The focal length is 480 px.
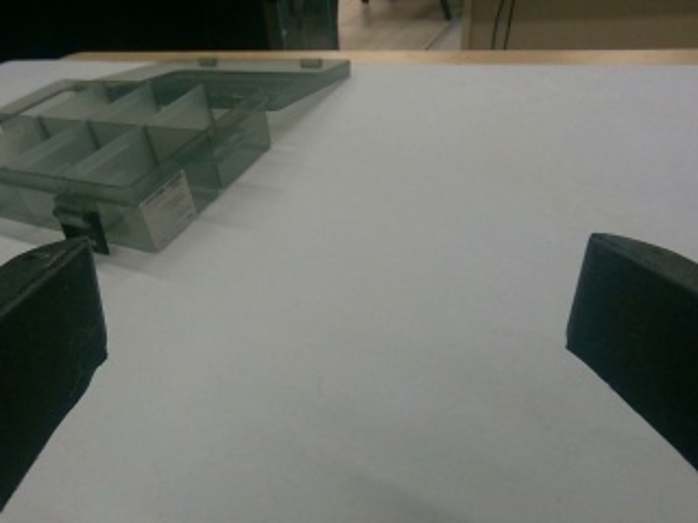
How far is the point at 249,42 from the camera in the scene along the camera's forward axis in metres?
1.482

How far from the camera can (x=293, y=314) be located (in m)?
0.190

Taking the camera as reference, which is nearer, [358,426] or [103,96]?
[358,426]

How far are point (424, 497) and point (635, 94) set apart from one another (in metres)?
0.293

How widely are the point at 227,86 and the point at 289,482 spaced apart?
1.194 feet

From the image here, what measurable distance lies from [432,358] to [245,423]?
6.8 centimetres

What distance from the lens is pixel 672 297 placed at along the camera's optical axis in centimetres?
7.4

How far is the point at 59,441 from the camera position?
155mm

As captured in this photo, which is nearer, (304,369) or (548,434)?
(548,434)

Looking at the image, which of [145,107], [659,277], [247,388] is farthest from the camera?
[145,107]

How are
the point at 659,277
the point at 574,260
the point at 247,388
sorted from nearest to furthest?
the point at 659,277 < the point at 247,388 < the point at 574,260

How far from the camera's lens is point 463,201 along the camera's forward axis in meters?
0.244

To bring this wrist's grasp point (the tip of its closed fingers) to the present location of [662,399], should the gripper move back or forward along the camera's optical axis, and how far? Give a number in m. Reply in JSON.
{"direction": "back", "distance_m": 0.036}

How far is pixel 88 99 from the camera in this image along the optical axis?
334mm

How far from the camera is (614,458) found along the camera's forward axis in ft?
0.456

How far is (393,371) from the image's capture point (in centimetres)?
16.6

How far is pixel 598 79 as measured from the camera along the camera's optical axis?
338 millimetres

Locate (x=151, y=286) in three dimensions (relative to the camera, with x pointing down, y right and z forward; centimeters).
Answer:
(1.2, -9.2, 21.3)

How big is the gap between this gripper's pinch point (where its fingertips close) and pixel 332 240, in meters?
0.117

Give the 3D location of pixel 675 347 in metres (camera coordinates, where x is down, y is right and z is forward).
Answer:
(0.013, 0.047, 0.074)

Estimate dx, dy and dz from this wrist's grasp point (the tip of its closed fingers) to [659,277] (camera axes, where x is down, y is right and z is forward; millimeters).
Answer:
(-4, 49, -37)

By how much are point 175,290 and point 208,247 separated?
34 millimetres

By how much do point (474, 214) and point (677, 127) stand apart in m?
0.134

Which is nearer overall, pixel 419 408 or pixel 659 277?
pixel 659 277

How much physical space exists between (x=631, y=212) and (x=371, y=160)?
5.35 inches

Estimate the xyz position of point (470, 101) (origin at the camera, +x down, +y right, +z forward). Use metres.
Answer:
(-0.113, 0.084, 0.342)

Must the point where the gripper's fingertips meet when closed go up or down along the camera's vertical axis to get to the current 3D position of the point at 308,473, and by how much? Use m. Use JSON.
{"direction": "down", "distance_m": 0.057}
